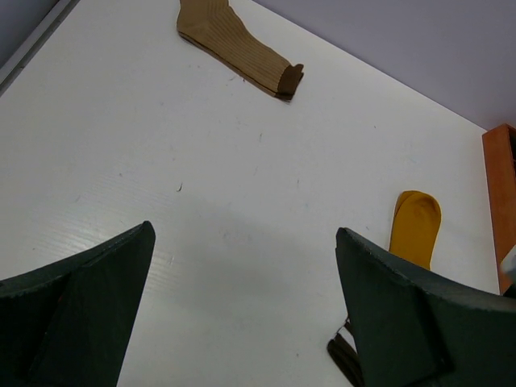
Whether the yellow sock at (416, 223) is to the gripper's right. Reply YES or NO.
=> YES
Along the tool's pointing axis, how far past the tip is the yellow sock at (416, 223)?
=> ~20.5 cm
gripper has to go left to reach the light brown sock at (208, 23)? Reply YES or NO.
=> YES
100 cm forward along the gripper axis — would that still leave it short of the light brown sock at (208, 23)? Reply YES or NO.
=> NO
